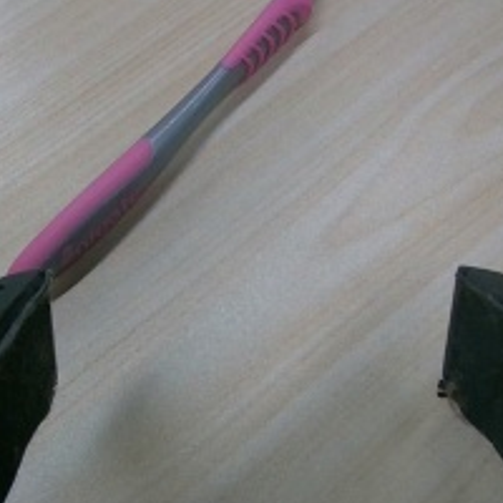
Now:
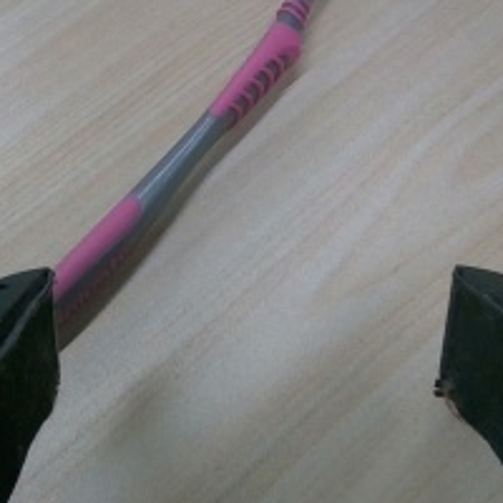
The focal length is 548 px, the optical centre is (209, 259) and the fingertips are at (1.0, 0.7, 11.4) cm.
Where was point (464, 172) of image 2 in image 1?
[470, 125]
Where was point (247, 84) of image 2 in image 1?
[259, 38]
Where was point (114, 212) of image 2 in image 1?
[126, 156]
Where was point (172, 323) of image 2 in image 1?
[181, 262]
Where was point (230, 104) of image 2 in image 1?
[241, 56]
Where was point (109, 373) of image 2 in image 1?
[116, 310]
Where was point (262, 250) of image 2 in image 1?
[270, 196]
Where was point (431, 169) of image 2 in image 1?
[438, 122]
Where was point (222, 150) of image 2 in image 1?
[232, 104]
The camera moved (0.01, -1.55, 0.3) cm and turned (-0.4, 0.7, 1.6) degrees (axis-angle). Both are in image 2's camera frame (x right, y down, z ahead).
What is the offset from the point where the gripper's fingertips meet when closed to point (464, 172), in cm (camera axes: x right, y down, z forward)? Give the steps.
Match in image 1: (470, 125)
Lens distortion: small
Corrected for the turn = (470, 125) rotated by (0.4, -0.7, -1.6) degrees = (458, 115)
Disparity in y = 115 − 172 = -57 px
Pixels from centre = 115 − 259 = -144 px
Depth = (focal length × move down − pixels from centre × move ahead) / disparity = (548 × (-1.55) − (-144) × 0.3) / (-57) = (-849.4 − (-43.2)) / (-57) = -806.2 / (-57) = 14.1 cm
Right of the camera = (x − centre x) × depth / focal length = (464 − 209) × 14.1 / 548 = 6.6 cm
Down from the camera = (y − centre y) × depth / focal length = (172 − 259) × 14.1 / 548 = -2.2 cm
Offset = (right, down, depth) − fingertips = (6.6, -2.2, 14.1) − (1.0, 0.7, 11.4) = (5.6, -2.9, 2.7) cm
Between the fingers? no
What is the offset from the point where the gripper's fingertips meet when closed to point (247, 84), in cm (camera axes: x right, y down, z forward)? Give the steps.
Match in image 1: (259, 38)
Lens distortion: small
Corrected for the turn = (259, 38) rotated by (0.4, -0.7, -1.6) degrees = (246, 33)
Disparity in y = 33 − 84 = -51 px
Pixels from centre = 33 − 259 = -226 px
Depth = (focal length × move down − pixels from centre × move ahead) / disparity = (548 × (-1.55) − (-226) × 0.3) / (-51) = (-849.4 − (-67.8)) / (-51) = -781.6 / (-51) = 15.3 cm
Right of the camera = (x − centre x) × depth / focal length = (247 − 209) × 15.3 / 548 = 1.1 cm
Down from the camera = (y − centre y) × depth / focal length = (84 − 259) × 15.3 / 548 = -4.9 cm
Offset = (right, down, depth) − fingertips = (1.1, -4.9, 15.3) − (1.0, 0.7, 11.4) = (0.1, -5.6, 3.9) cm
Between the fingers? no
